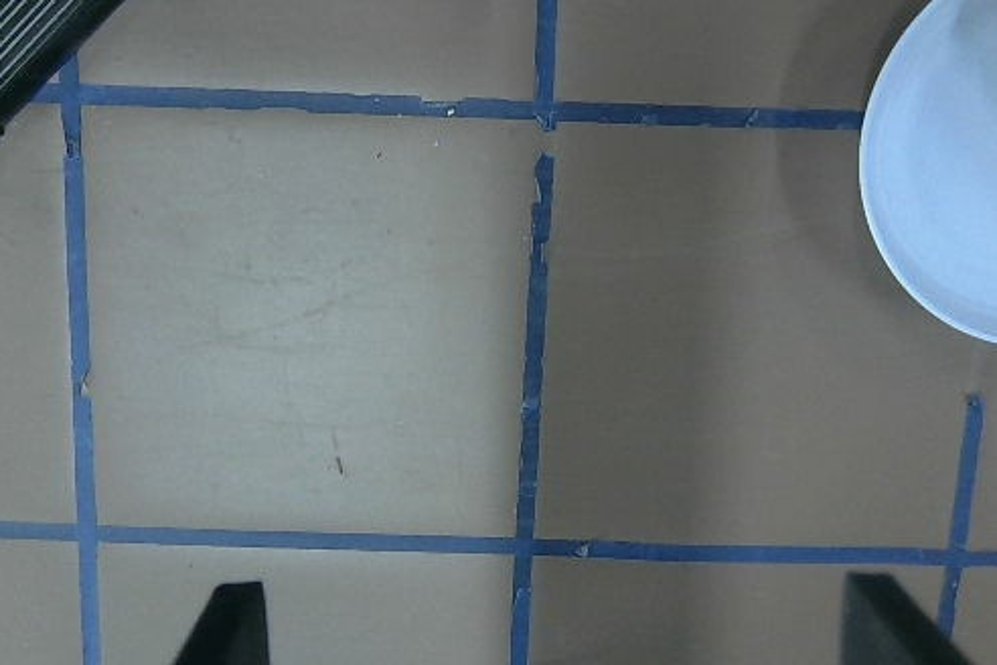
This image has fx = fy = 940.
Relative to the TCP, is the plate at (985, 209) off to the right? yep
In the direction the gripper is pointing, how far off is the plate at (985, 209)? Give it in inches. 13.1 inches
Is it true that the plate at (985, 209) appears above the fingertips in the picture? yep
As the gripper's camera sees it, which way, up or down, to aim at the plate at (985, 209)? up
